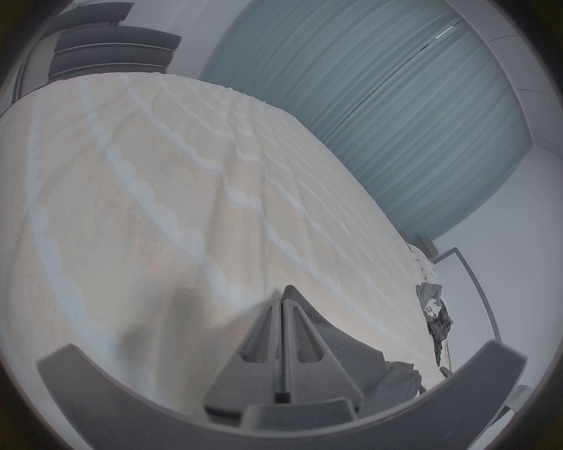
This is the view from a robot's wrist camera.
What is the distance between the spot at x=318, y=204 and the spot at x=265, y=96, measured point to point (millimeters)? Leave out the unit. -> 1565
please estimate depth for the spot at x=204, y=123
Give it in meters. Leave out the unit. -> 0.180
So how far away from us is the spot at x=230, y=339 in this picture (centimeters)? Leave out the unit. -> 7.0
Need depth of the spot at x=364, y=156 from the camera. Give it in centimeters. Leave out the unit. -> 123.6
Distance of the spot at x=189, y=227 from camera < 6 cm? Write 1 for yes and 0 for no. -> 0
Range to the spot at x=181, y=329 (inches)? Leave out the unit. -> 2.3
